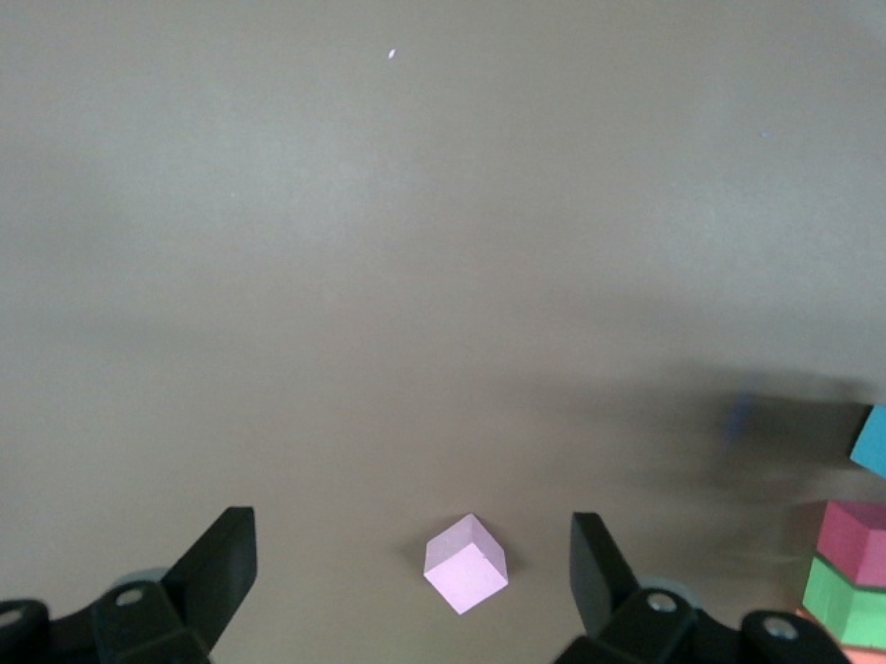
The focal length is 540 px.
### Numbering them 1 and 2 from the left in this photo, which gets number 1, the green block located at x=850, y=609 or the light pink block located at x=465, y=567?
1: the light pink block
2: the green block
1

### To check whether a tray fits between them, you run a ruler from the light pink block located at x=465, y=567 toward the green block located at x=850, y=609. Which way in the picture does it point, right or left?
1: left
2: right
2

